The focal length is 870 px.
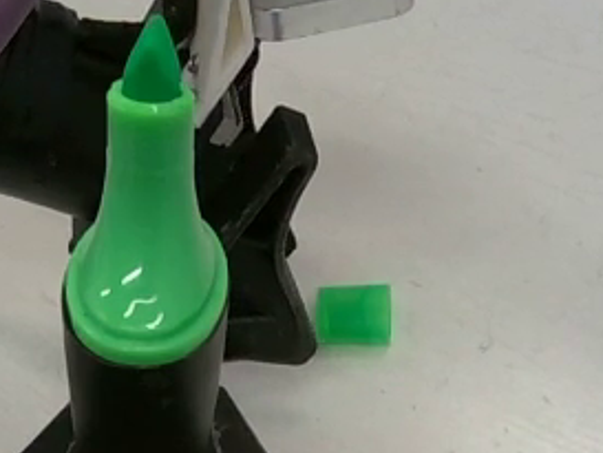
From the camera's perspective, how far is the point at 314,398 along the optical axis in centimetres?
35.4

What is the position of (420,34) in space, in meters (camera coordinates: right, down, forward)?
(0.060, -0.099, 0.470)

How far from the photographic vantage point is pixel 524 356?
1.160ft

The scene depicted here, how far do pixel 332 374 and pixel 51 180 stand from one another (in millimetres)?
158

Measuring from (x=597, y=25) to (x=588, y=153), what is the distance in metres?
0.082

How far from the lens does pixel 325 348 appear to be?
1.204 ft

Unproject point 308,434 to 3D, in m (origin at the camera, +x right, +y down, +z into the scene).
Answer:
(0.002, 0.083, 0.345)

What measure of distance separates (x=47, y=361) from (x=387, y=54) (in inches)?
9.17

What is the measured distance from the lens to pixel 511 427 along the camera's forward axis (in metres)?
0.336

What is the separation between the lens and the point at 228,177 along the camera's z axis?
25.5 cm

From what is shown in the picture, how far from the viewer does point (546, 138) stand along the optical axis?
0.417 m

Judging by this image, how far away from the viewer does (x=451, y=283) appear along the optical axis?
0.378 m

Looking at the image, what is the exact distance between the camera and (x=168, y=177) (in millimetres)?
82

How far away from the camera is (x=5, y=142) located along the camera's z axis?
0.238 m

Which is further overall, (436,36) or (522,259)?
(436,36)

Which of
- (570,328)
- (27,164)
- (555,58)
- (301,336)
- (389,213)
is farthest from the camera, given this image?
(555,58)

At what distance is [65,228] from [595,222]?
24.5 cm

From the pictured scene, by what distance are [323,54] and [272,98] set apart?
3.8 centimetres

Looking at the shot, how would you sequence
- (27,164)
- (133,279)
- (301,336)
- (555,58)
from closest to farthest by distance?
(133,279) → (27,164) → (301,336) → (555,58)

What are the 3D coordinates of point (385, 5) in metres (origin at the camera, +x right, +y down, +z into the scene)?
(0.020, -0.054, 0.225)

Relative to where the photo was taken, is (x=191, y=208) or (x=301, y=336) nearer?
(x=191, y=208)

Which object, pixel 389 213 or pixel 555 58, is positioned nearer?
pixel 389 213
